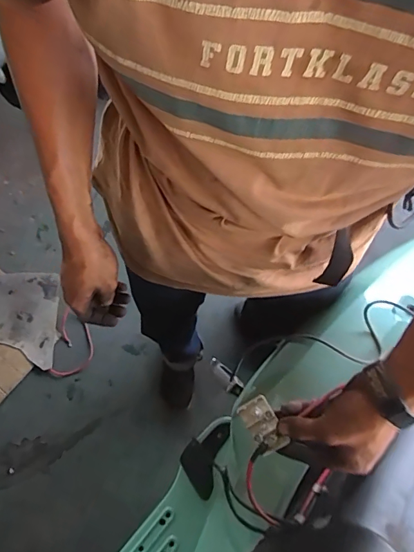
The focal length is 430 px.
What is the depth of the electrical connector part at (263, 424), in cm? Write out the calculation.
Opposite edges: (248, 401), (278, 449)
Actual size ≈ 6.5 cm
Size in pixels = √((278 − 248)² + (449 − 401)²) = 57 px
Distance = focal length × actual size / size in pixels = 430 × 6.5 / 57 = 49.0 cm
